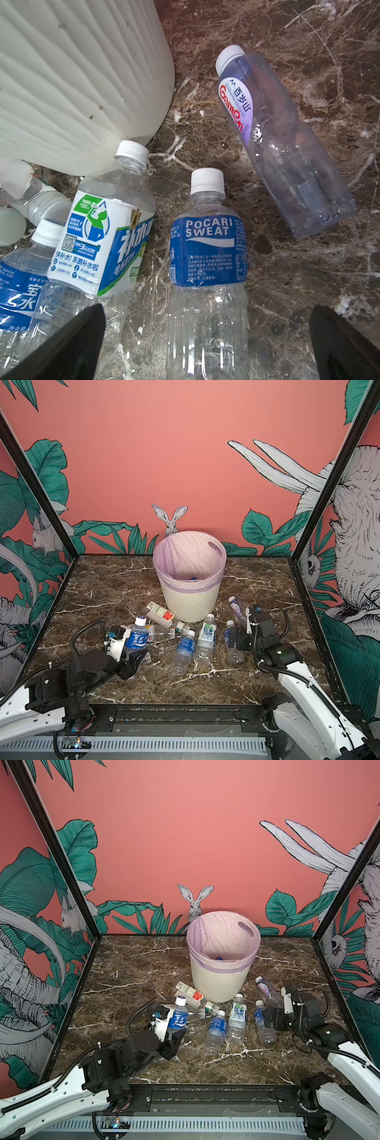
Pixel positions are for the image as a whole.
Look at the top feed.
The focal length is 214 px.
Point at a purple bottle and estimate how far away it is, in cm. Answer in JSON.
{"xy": [283, 141], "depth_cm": 16.8}
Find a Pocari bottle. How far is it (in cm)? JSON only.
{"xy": [208, 250], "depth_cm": 15.3}
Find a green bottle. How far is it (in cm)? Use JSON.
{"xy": [104, 236], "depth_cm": 17.3}
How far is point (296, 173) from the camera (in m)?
0.162
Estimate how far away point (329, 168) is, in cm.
15.8
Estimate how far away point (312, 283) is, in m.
0.189
